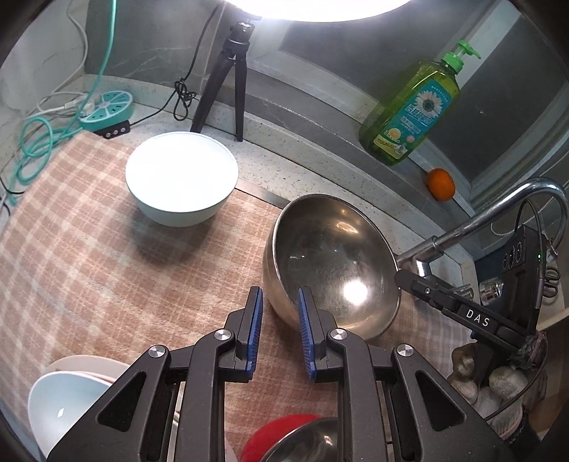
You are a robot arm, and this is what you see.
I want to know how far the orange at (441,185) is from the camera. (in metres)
0.356
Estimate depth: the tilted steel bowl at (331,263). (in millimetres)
205
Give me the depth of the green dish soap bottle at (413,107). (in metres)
0.239
